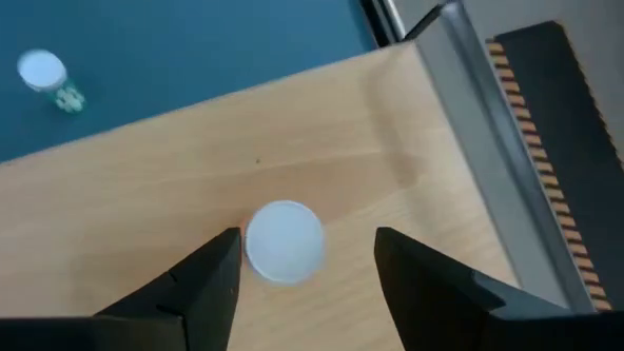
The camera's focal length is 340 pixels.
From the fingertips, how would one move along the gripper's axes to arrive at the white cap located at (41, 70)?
7.1 inches to the left, 1.9 inches up, 6.0 inches forward

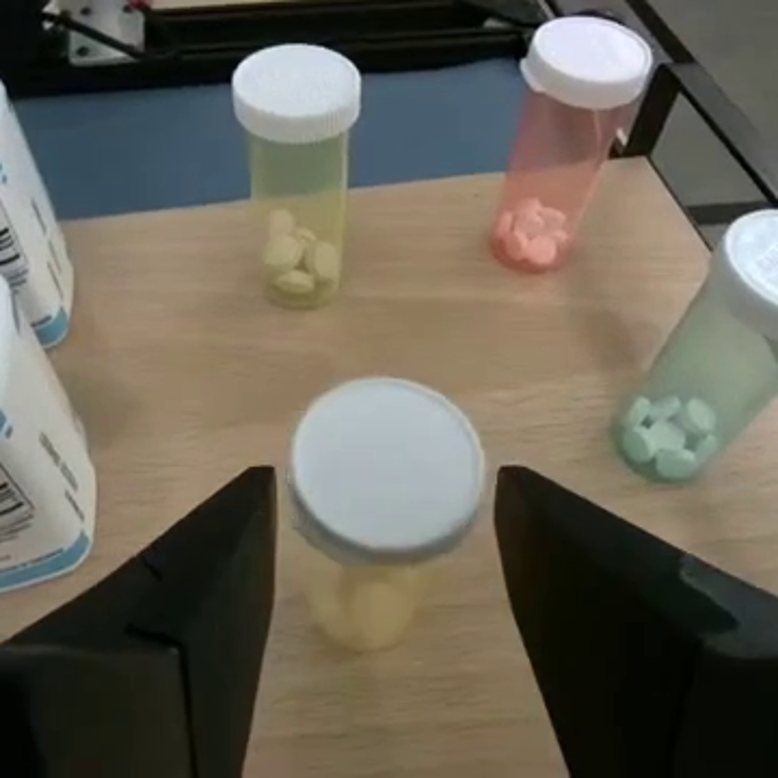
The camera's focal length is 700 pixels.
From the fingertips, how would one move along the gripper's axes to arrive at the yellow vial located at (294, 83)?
0.8 inches to the left, 2.5 inches up, 2.5 inches forward

